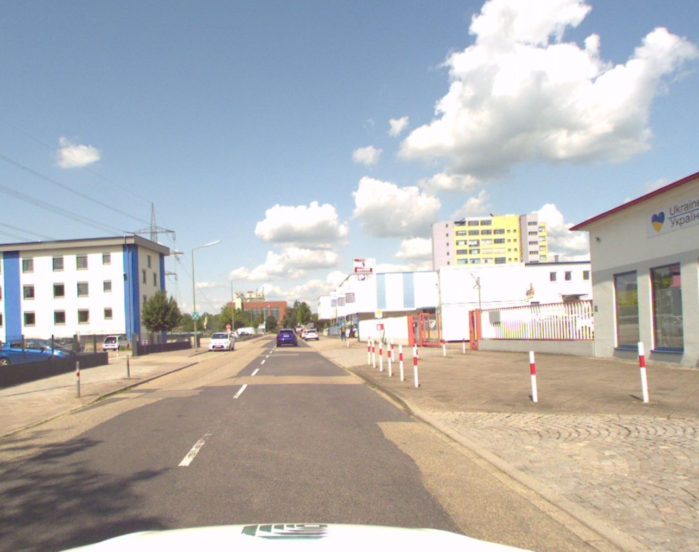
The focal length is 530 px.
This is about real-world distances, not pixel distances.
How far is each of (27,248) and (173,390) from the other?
50773mm

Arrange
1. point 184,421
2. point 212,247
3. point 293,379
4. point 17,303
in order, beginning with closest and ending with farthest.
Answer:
point 184,421, point 293,379, point 212,247, point 17,303

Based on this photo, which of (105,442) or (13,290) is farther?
(13,290)

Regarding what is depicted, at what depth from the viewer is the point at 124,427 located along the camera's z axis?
338 inches

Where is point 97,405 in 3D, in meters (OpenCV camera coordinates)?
(-6.20, 3.11, 11.94)

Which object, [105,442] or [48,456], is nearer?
[48,456]

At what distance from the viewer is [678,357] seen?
14.8 metres

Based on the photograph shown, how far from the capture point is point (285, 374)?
1887 cm

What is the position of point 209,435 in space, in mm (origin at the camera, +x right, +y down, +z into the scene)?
(-2207, 2434, 7788)

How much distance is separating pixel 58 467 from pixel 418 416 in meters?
6.14

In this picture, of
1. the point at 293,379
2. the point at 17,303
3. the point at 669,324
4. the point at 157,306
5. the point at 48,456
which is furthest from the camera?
the point at 17,303

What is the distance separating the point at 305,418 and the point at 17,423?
18.9ft

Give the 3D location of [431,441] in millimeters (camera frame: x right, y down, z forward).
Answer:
(1109, 2322, 7523)

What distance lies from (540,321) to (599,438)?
15.8 metres

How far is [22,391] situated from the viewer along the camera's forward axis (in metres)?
14.2

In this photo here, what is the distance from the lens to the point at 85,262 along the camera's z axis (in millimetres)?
58295

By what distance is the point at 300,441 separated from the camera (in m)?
7.31

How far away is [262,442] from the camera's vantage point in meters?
7.25

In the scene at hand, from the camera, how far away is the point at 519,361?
1994 cm

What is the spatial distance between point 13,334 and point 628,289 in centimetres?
5981

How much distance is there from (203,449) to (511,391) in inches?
281

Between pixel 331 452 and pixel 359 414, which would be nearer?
pixel 331 452

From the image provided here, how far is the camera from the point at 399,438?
7.71 m
